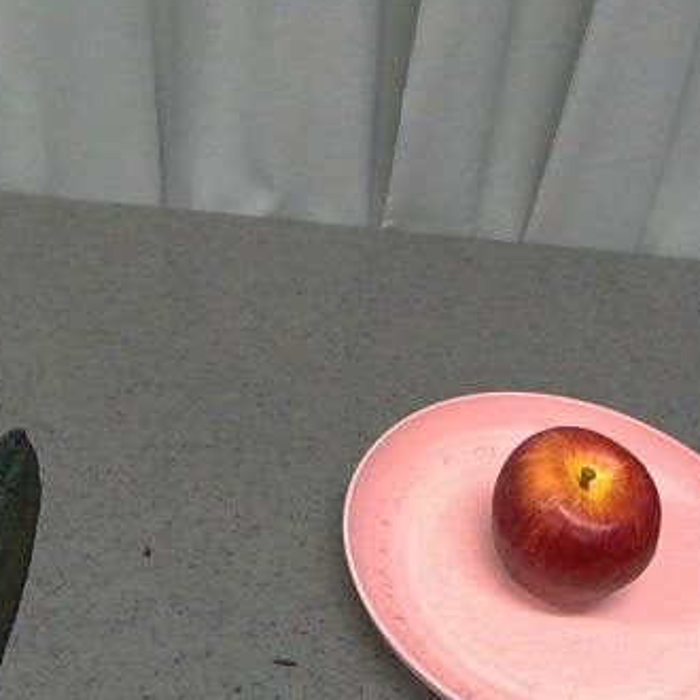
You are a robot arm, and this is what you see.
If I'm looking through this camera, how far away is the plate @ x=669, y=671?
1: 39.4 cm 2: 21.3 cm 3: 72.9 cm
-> 1
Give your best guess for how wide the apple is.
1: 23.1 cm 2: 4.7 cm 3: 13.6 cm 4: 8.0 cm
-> 4
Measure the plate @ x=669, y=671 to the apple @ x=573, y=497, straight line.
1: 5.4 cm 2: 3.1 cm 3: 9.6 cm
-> 3
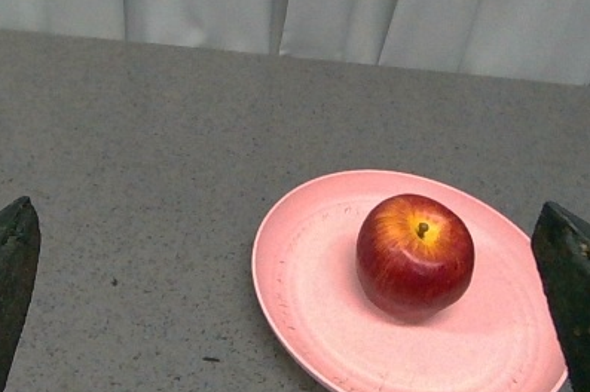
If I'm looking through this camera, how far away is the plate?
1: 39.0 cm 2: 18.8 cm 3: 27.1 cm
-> 1
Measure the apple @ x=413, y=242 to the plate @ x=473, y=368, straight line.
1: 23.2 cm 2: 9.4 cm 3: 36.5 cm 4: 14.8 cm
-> 2
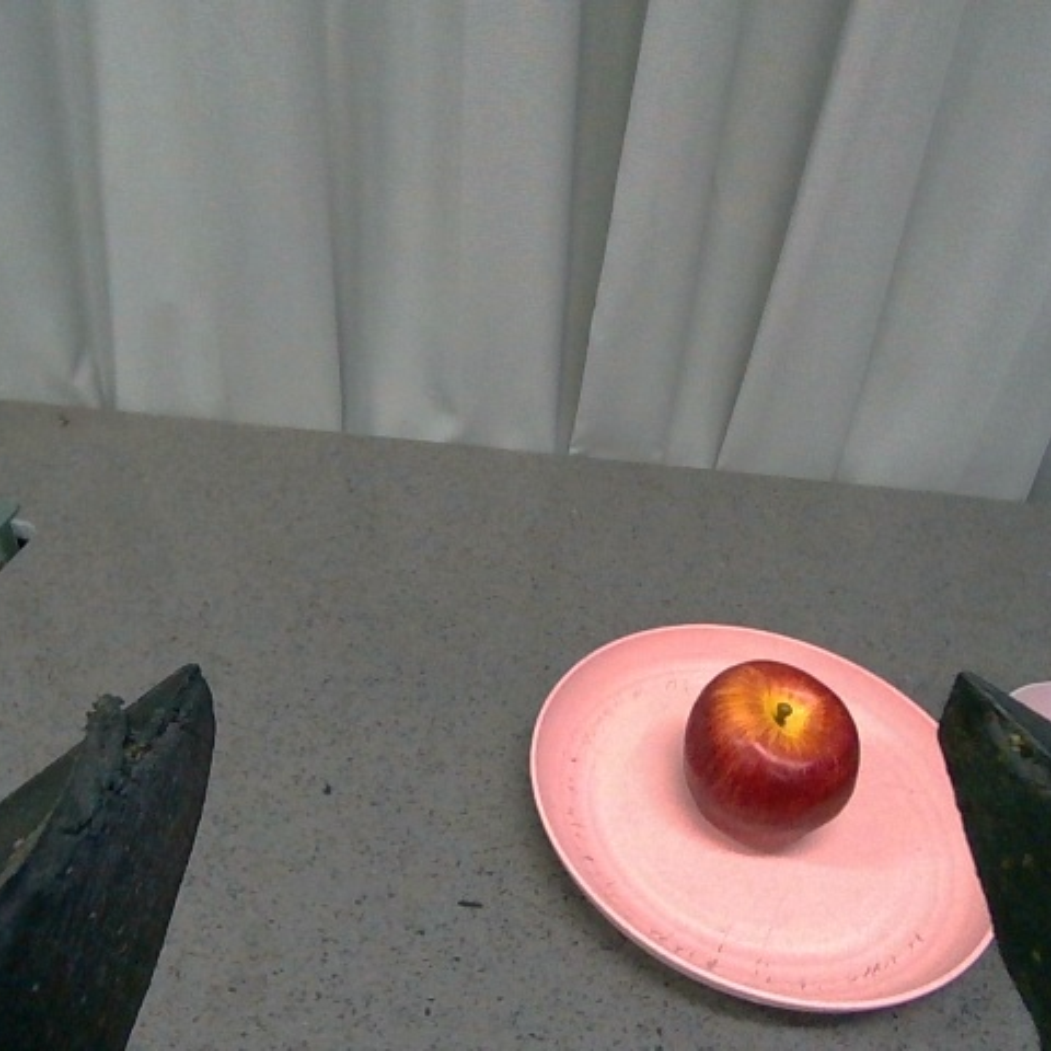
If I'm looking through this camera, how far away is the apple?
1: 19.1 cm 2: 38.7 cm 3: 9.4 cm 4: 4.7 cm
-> 2
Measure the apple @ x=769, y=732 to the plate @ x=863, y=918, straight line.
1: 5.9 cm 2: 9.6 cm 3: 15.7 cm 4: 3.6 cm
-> 2
